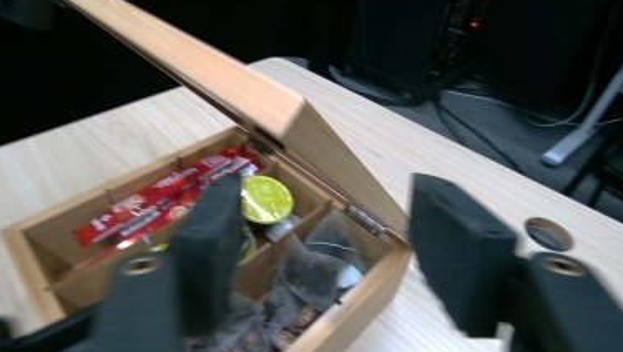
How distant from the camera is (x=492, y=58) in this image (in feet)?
6.283

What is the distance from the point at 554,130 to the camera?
6.156ft

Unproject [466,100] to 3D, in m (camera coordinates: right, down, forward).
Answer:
(0.855, -0.420, 2.041)

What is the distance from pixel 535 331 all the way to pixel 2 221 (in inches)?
18.30

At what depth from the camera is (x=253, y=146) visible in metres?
0.369

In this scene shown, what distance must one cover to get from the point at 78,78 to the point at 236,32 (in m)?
0.703

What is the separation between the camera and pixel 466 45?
2.004 meters

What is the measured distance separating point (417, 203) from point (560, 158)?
186.5cm

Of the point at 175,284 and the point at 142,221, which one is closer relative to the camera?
the point at 175,284

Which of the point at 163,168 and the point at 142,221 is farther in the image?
the point at 163,168

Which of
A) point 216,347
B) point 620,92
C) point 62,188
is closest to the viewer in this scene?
point 216,347

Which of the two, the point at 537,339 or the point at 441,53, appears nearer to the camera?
the point at 537,339

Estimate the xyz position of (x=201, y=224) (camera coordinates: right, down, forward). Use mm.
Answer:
(-23, 10, 74)

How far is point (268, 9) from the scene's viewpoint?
1457 millimetres

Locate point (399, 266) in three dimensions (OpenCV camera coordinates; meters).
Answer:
(0.066, 0.068, 0.274)

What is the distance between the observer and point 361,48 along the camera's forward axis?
71.33 inches

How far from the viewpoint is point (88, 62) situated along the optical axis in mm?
789

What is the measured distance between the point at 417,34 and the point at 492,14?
0.511 m

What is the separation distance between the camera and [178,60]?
0.421 feet

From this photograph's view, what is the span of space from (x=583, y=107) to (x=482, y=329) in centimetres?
220.7

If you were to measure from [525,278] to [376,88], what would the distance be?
1939 mm

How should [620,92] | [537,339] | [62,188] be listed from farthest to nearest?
[620,92]
[62,188]
[537,339]

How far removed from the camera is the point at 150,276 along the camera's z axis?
6.3 centimetres
